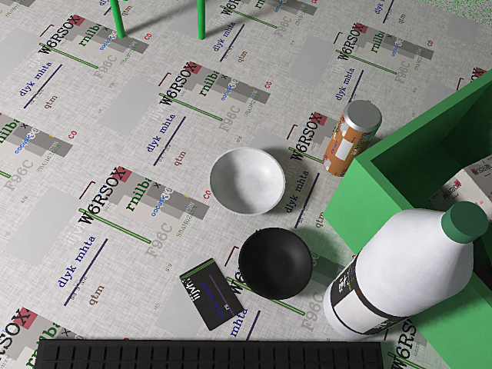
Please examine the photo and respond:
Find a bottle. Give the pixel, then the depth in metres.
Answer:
[405,269], 0.401 metres

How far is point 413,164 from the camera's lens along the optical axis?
741mm

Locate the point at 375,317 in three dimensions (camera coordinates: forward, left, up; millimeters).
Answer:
(500, -141, -145)

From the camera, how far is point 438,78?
834 mm

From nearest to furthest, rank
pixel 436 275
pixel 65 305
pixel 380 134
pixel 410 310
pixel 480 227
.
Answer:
pixel 480 227 → pixel 436 275 → pixel 410 310 → pixel 65 305 → pixel 380 134

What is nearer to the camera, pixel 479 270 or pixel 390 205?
pixel 390 205

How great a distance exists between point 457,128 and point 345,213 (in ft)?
0.81

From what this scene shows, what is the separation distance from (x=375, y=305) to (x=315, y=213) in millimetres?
234

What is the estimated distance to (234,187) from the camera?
2.285ft

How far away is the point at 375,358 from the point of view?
586mm

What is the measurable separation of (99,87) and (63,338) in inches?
15.87

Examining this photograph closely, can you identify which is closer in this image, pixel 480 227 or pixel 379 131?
pixel 480 227

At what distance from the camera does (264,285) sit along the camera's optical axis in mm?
630

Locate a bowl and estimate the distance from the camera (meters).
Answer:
(275, 264), 0.647 meters

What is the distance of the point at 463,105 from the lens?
62.9 cm

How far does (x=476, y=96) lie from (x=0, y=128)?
27.87 inches

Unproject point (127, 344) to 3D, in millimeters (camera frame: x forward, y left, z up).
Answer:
(574, 148, -200)

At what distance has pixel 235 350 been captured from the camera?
578mm

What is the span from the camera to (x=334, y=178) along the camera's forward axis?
2.367ft
